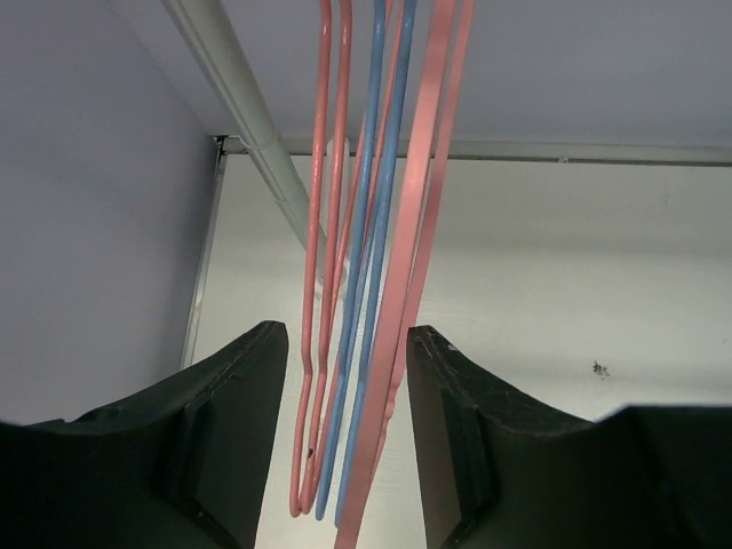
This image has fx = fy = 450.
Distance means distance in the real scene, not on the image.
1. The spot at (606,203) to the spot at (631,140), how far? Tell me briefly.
92 mm
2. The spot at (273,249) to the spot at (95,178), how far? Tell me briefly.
220 mm
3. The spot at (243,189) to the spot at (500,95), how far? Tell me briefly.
350 mm
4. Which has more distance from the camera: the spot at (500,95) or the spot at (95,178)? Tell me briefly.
The farther one is the spot at (500,95).
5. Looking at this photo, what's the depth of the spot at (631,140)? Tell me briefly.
Around 560 mm.
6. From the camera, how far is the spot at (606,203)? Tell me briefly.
I'd estimate 548 mm.
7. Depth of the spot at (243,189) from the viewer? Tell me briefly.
About 616 mm.
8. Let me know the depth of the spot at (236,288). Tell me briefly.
Close to 578 mm.
